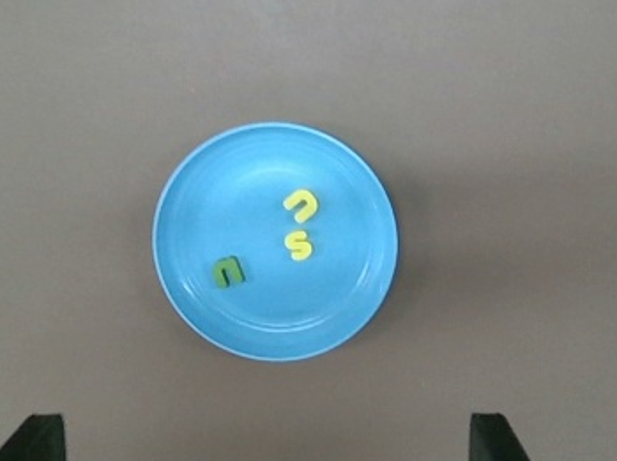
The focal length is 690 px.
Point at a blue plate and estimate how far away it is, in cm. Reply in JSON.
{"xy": [269, 295], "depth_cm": 57.7}
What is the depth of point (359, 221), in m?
0.564
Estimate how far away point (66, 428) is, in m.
0.609
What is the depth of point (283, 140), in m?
0.554
